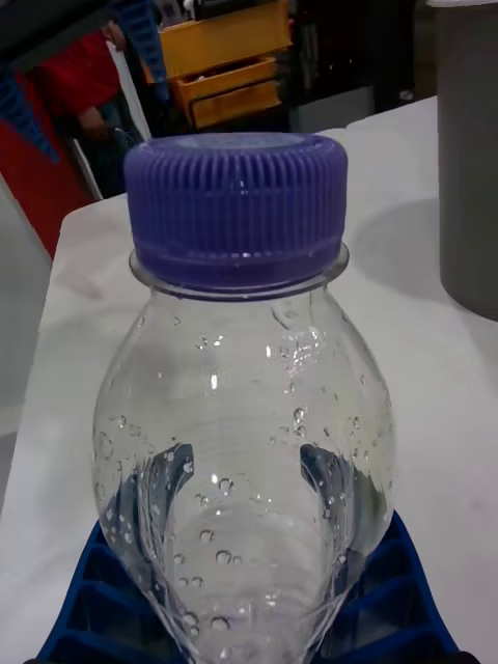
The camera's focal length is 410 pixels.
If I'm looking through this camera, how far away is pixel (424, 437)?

Maybe 11.0 in.

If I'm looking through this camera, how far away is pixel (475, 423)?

Maybe 10.9 in.

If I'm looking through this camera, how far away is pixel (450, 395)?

Maybe 11.8 in.

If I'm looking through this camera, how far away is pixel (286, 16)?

Maybe 45.9 in.

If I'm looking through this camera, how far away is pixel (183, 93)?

Maybe 43.2 in.

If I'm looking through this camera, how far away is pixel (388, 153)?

Maybe 26.8 in.

